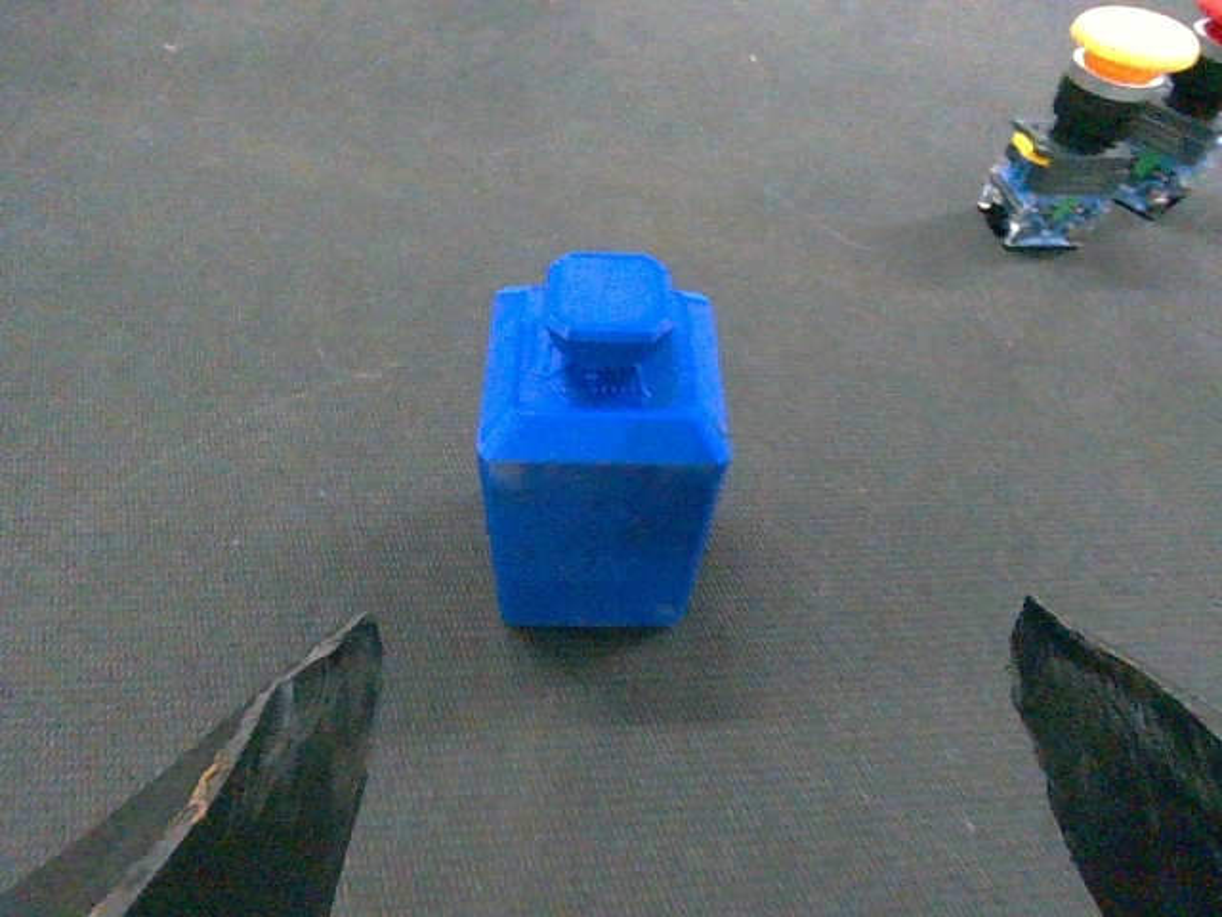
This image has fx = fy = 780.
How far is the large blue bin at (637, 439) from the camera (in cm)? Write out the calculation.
Physical span: about 4.5 cm
Edges: (478, 439), (728, 439)
Apparent span = 728 - 478 = 250 px
Distance from the camera = focal length * physical span / apparent span = 780 * 4.5 / 250 = 14.0 cm
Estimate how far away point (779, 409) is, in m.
0.247
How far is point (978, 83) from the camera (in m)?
0.415
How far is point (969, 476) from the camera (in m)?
0.236
